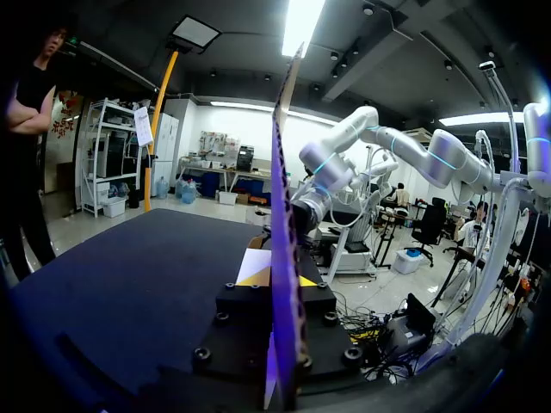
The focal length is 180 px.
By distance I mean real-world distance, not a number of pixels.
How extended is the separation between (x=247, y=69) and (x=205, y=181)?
3055 millimetres

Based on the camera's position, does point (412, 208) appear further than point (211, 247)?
Yes

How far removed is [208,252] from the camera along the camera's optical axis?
0.47 meters

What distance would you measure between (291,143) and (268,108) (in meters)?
1.17

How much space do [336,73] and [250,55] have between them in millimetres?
1863

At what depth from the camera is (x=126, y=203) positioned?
2597 millimetres

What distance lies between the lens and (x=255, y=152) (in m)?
4.79

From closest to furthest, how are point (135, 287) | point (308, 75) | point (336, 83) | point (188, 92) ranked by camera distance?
point (135, 287) → point (336, 83) → point (308, 75) → point (188, 92)

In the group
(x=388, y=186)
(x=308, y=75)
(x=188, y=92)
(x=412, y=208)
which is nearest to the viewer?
(x=388, y=186)

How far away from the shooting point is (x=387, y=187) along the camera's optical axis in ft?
5.15

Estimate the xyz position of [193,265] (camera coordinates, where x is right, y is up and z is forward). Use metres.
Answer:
(-0.201, -0.153, 0.386)

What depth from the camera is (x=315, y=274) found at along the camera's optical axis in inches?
17.52

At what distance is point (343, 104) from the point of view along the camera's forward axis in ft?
13.99

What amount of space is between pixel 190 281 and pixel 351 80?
3855 millimetres

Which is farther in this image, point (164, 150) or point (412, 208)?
point (412, 208)

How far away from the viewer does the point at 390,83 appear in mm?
2730

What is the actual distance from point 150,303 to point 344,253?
5.695 feet

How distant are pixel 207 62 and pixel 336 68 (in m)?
3.01

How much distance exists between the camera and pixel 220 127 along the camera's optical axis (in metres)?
4.67

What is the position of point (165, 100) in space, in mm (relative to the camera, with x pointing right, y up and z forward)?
(-3151, 2887, 3847)

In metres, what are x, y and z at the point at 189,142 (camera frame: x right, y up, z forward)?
(-2.520, 1.726, 4.639)

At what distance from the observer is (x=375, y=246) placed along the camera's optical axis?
8.576ft

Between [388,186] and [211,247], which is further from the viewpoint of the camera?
[388,186]
